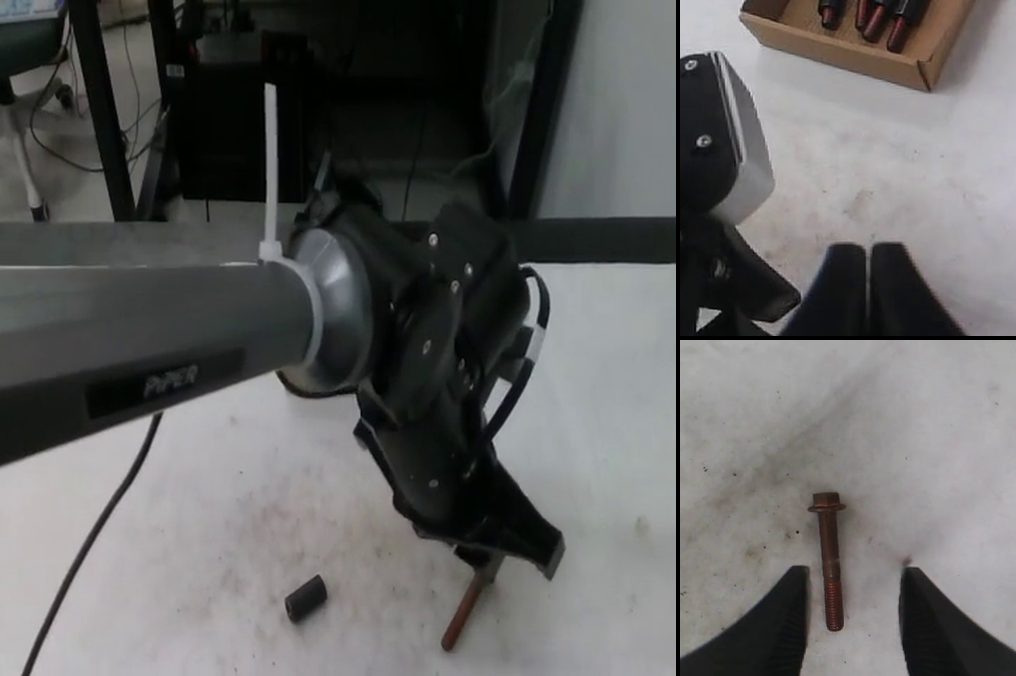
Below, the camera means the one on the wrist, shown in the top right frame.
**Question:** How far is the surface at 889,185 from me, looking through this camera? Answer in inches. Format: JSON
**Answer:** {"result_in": 17.0}

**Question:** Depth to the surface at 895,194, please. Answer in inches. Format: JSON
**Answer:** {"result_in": 16.8}

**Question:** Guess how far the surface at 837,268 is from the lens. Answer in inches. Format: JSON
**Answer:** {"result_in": 4.2}

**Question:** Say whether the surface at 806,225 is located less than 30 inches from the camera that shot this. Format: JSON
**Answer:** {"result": true}

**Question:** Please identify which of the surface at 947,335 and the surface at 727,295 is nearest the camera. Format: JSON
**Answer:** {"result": "surface at 947,335"}

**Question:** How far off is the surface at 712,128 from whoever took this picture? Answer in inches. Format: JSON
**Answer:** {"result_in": 8.6}

